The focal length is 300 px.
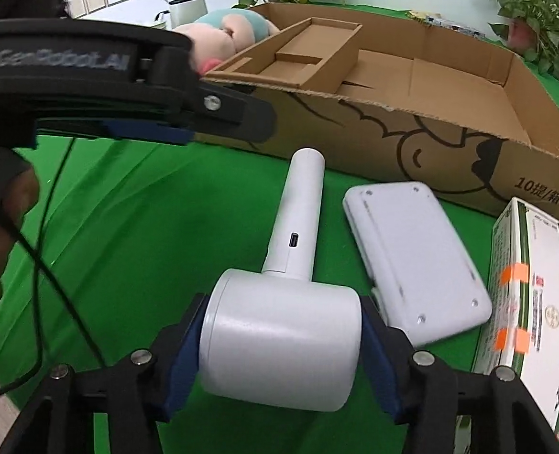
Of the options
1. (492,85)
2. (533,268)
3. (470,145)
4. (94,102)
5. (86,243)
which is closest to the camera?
(94,102)

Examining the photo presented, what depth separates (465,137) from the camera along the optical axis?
0.146m

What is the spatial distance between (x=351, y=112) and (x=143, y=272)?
0.164m

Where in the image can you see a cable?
(37, 289)

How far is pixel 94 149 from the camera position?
0.882 feet

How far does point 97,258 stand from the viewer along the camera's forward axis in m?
0.179

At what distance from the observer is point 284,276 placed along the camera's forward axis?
12.4 centimetres

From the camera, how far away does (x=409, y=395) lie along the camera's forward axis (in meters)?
0.063

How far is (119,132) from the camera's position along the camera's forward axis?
0.140 metres

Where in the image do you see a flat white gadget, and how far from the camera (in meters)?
(413, 259), 0.143 meters

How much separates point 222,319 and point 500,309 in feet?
0.449

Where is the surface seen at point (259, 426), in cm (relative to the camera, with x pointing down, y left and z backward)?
(9.4, 1.0, -11.5)

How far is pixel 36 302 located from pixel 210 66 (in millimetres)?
241

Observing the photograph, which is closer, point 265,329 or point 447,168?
point 265,329

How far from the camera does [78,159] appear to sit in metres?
0.262

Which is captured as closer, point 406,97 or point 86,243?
point 86,243

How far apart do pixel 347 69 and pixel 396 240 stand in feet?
0.857

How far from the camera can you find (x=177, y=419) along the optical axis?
11.6 centimetres

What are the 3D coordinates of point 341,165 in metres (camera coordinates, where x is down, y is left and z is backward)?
(-0.045, -0.045, -0.208)
